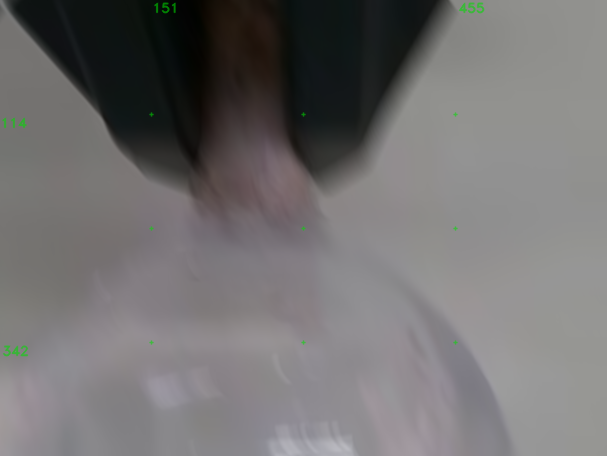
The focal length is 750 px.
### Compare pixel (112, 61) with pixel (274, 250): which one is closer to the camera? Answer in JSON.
{"result": "pixel (112, 61)"}

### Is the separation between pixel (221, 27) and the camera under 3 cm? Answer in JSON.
{"result": false}

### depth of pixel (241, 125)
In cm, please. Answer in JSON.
{"result_cm": 8.1}

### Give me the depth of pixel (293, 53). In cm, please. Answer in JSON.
{"result_cm": 6.8}

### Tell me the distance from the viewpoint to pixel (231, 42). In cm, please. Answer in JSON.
{"result_cm": 8.0}

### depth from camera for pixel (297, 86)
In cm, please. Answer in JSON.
{"result_cm": 7.2}

